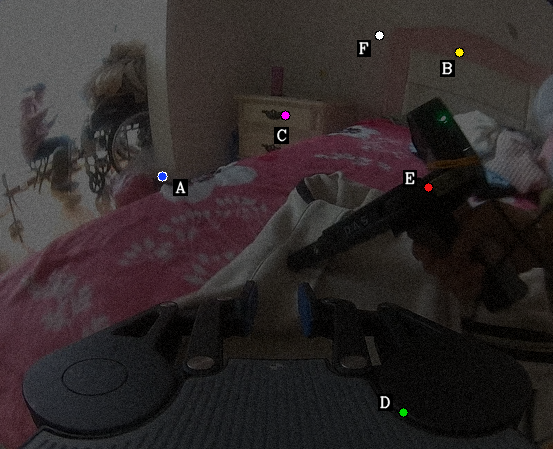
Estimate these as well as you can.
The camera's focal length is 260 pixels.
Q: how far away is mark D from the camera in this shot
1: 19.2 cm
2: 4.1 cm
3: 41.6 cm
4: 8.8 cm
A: 2: 4.1 cm
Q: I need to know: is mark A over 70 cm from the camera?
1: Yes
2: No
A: 1: Yes
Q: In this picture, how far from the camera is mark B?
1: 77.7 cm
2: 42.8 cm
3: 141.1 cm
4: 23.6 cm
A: 1: 77.7 cm
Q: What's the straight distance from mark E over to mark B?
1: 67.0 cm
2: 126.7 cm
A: 2: 126.7 cm
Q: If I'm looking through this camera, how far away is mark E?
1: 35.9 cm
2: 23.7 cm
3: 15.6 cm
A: 3: 15.6 cm
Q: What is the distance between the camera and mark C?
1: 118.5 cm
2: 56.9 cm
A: 1: 118.5 cm
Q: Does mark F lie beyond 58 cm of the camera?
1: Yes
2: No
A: 1: Yes
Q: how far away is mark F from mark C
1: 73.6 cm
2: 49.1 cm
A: 1: 73.6 cm
